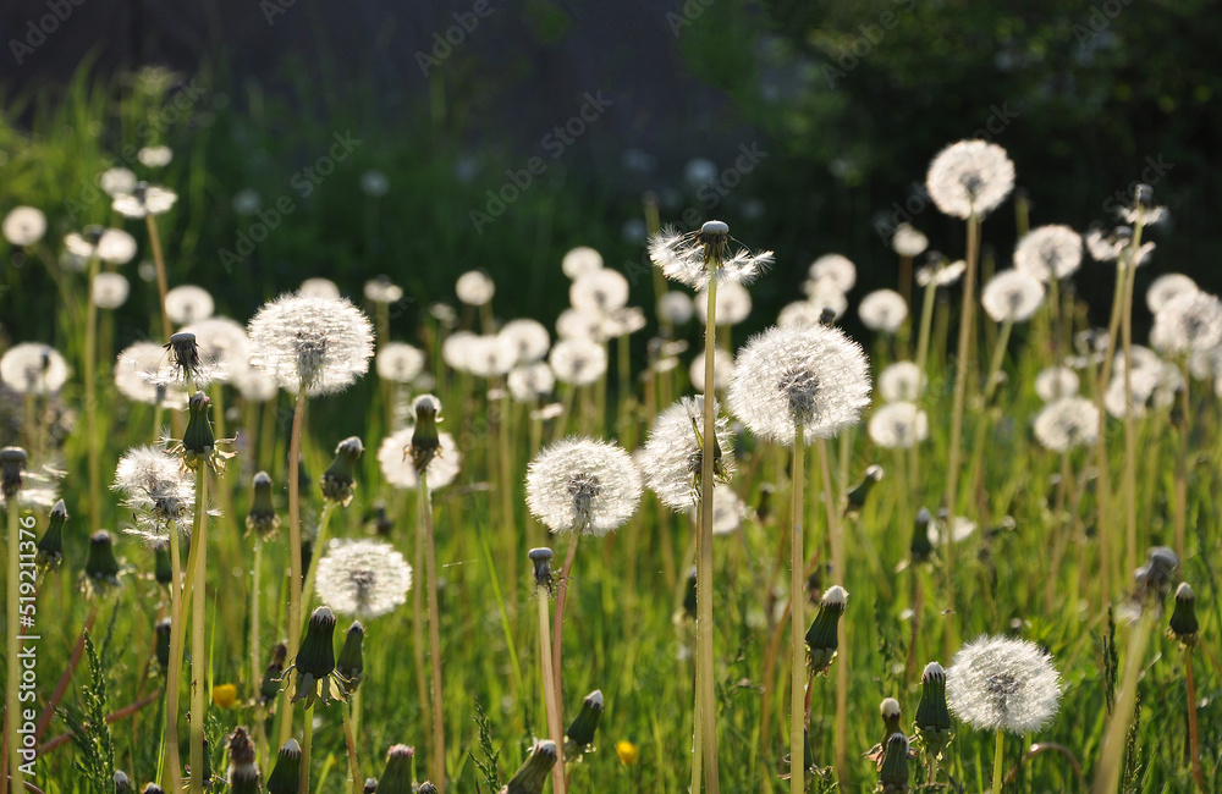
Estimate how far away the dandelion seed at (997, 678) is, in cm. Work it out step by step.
Opposite edges: (946, 684), (1060, 684)
Physical size ~ 3.9 cm
Apparent size = 1060 - 946 = 114 px
Focal length ~ 4120 px
Depth = focal length * physical size / apparent size = 4120 * 3.9 / 114 = 140.9 cm
